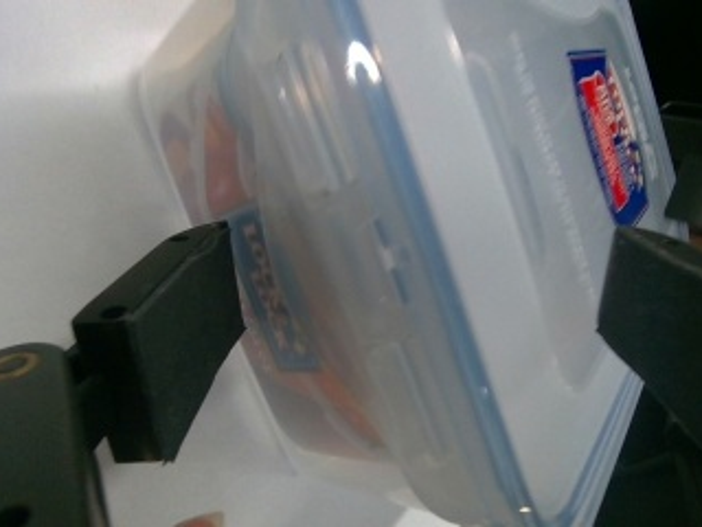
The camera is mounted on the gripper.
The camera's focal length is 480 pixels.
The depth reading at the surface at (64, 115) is 101 millimetres.
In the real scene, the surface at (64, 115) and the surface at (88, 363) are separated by 60 millimetres, point to point.
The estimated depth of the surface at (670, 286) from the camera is 79 millimetres.
